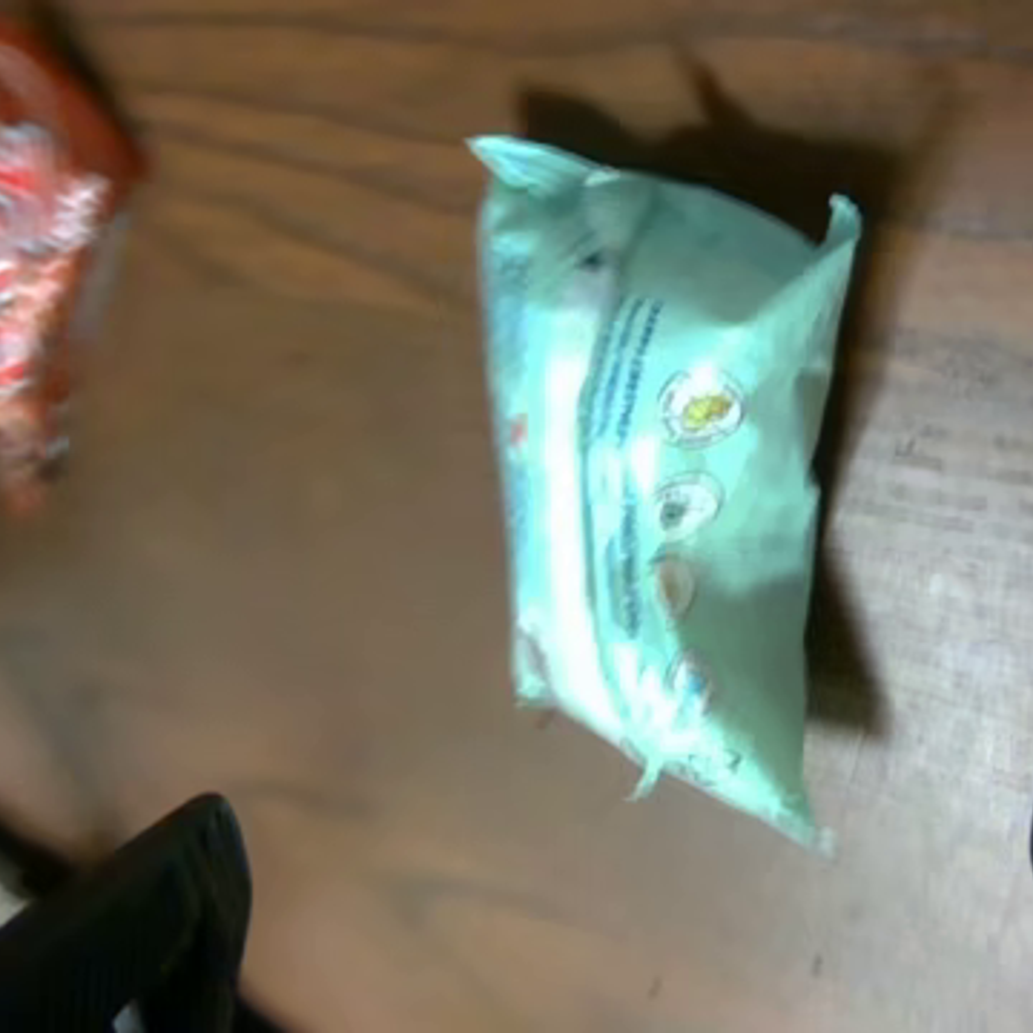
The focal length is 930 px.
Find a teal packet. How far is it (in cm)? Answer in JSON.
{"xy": [661, 291], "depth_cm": 13.9}
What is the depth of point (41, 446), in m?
0.33
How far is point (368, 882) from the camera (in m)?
0.35
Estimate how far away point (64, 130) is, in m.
0.24
